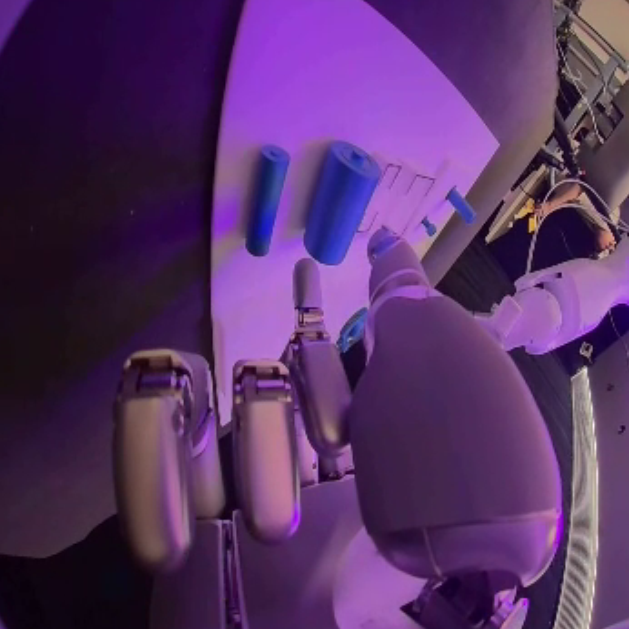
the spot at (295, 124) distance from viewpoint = 4 inches
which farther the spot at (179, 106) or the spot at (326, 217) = the spot at (326, 217)
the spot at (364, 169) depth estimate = 5 inches
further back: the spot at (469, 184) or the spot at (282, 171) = the spot at (469, 184)
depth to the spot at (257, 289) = 7 inches
